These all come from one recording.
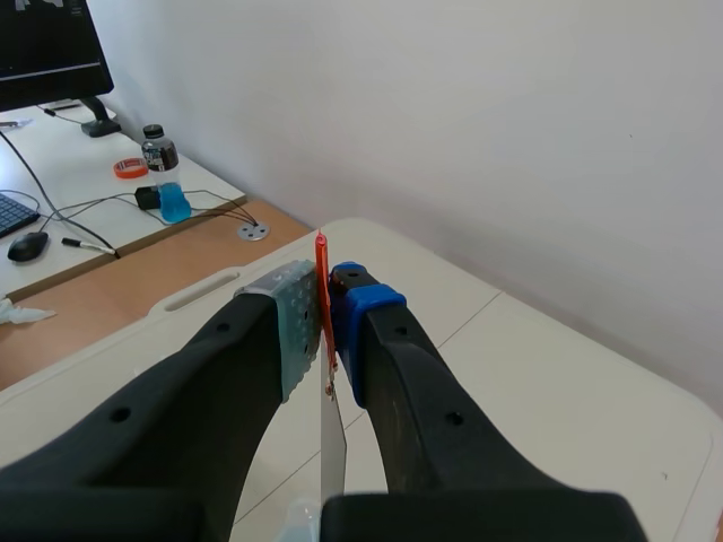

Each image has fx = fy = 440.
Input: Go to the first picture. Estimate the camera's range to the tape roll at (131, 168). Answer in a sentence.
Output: I'd say 124.2 centimetres.
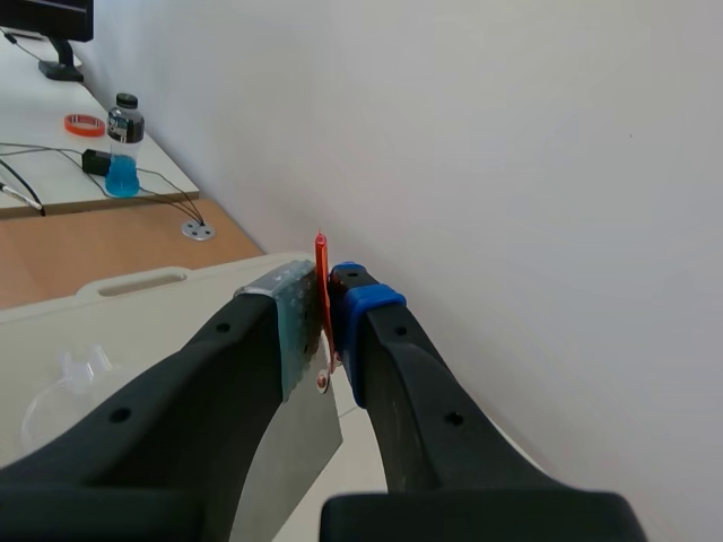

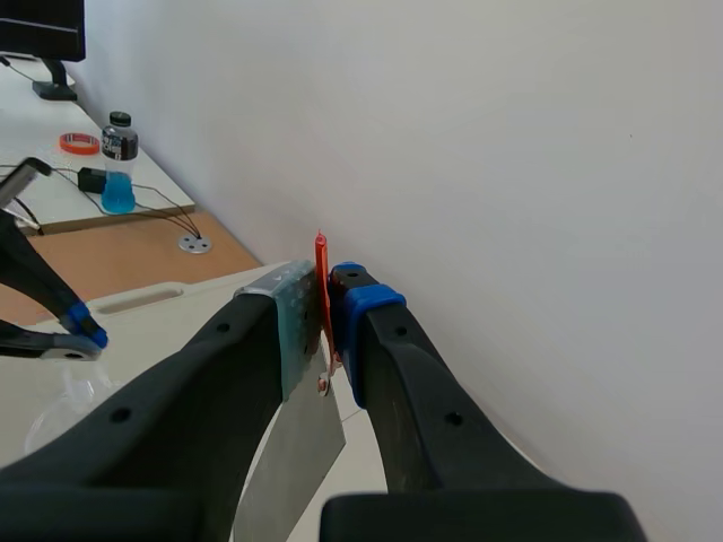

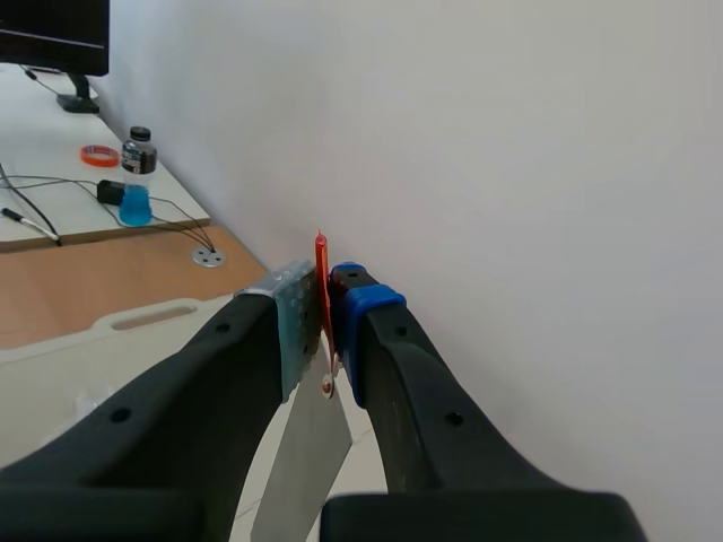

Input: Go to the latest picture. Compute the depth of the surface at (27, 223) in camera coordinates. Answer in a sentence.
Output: That's 90.3 centimetres.
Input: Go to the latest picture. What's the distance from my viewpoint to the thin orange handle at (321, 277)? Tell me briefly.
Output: Depth: 12.5 centimetres.
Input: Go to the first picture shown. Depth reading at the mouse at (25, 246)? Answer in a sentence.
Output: Its depth is about 93.2 centimetres.
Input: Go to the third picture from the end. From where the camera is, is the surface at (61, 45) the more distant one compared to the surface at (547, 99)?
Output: yes
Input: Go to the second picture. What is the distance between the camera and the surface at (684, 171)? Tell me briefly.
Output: 48.0 centimetres or so.
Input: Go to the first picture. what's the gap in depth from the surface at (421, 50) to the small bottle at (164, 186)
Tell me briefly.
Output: By about 40.3 centimetres.
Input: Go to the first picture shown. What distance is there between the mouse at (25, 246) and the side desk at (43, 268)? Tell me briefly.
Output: Approximately 7.5 centimetres.
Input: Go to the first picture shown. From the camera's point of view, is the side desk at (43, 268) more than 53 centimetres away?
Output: yes
